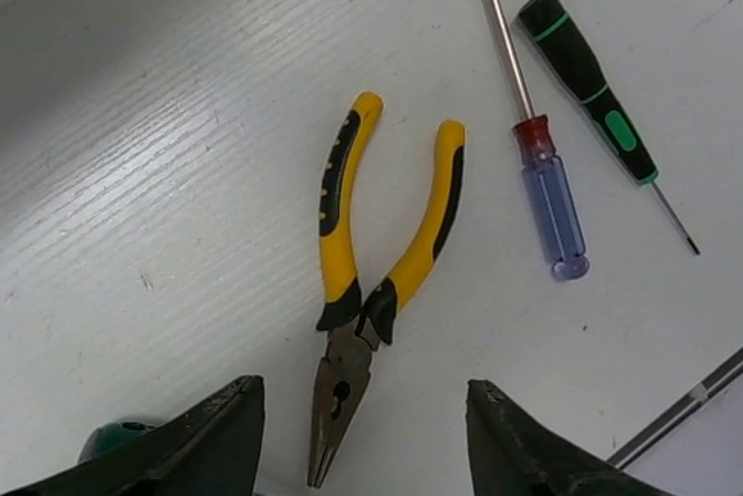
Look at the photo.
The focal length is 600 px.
(1) With x counting up from the image's left edge, would assigning the yellow-handled pliers at <356, 326>'s x to the green-and-black screwdriver at <543, 19> by mistake give an x that is too small or too large?
Solution: too small
(2) If the yellow-handled pliers at <356, 326> shifted slightly right in the frame, would the horizontal distance between the yellow-handled pliers at <356, 326> and the green-and-black screwdriver at <543, 19> shrink?
Solution: yes
(3) Treating the picture as a map oriented with north at the top, which is further south: the green-and-black screwdriver at <543, 19> or the yellow-handled pliers at <356, 326>?
Solution: the yellow-handled pliers
